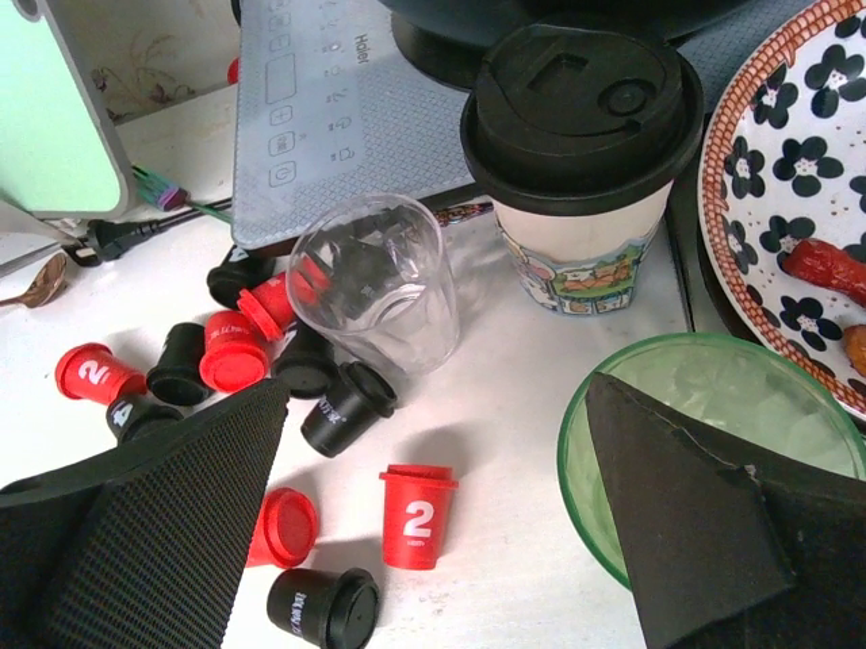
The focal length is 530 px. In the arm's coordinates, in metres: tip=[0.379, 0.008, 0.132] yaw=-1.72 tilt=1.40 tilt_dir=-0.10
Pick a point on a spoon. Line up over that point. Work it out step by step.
Spoon: at (46, 284)
Where the gripper would land: (493, 489)
Gap right in the picture ≈ -0.313 m
Gap up in the picture ≈ 0.155 m
Picture right, in the arm's axes = (cos(yaw), sin(yaw)) = (cos(-1.72), sin(-1.72)) = (-0.149, -0.989)
Picture up, in the arm's axes = (-sin(yaw), cos(yaw)) = (0.989, -0.149)
Move = gap right * picture right + gap up * picture up = -0.313 * (-0.149, -0.989) + 0.155 * (0.989, -0.149) = (0.200, 0.286) m
Goal = tip + move = (0.379, 0.008) + (0.200, 0.286) = (0.579, 0.294) m
Length of the move = sqrt(0.200^2 + 0.286^2) = 0.349 m
Already lined up (within 0.02 m)? 0.349 >= 0.02, so no
